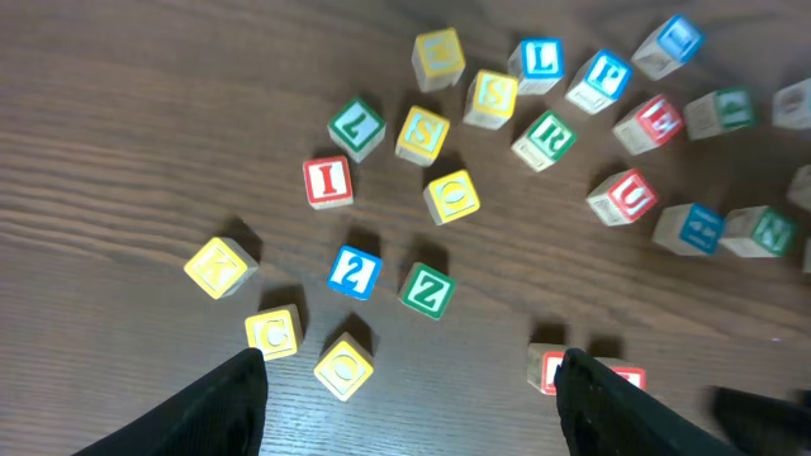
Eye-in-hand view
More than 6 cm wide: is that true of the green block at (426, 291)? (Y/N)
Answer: N
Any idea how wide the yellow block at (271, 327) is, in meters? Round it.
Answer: 0.03 m wide.
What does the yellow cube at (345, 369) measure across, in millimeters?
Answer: About 34 mm.
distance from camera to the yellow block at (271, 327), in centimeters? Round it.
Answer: Depth: 27 cm.
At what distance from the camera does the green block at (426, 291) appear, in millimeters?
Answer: Around 281 mm.
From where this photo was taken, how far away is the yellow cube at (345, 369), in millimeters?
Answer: About 274 mm from the camera.
